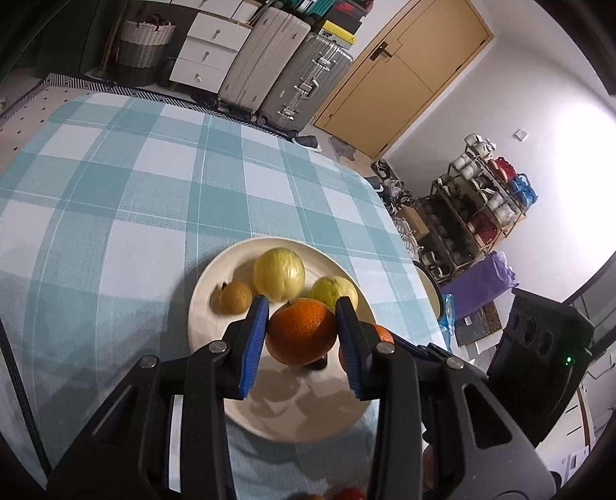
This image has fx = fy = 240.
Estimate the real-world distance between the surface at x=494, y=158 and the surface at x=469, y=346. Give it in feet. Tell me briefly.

4.7 feet or so.

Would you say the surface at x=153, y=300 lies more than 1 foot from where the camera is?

no

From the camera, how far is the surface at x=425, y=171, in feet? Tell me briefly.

Maybe 6.6 feet.

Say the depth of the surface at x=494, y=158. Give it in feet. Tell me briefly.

Around 4.1 feet.

